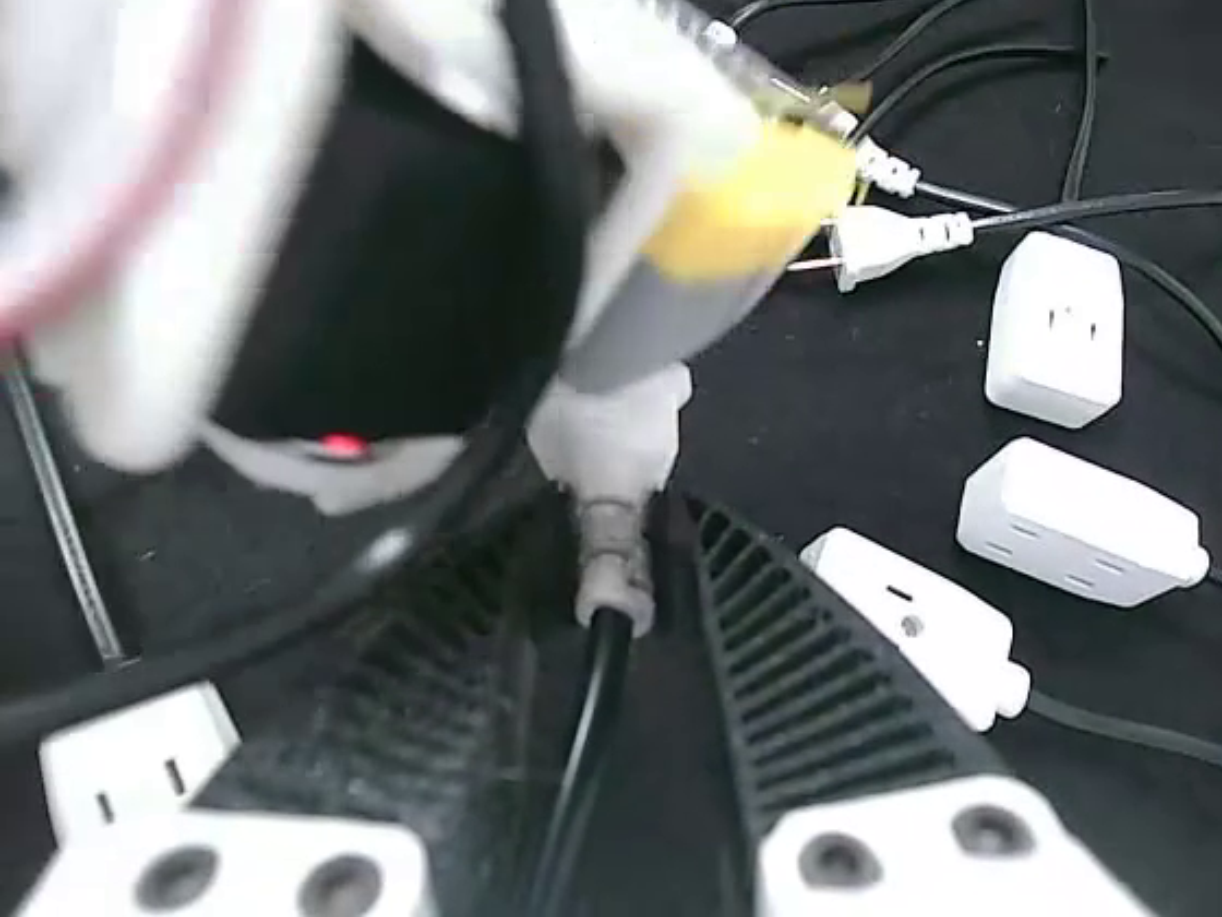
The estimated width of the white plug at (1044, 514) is 1.2 in.
